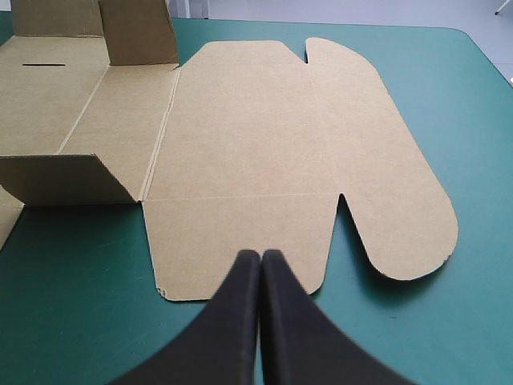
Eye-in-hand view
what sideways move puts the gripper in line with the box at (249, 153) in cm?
0.8 cm to the left.
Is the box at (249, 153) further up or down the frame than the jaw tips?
Up.
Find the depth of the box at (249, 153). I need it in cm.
42.1 cm.
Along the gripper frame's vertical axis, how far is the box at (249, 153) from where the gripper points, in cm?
5.6 cm down.
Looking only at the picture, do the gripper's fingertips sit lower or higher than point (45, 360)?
Higher.
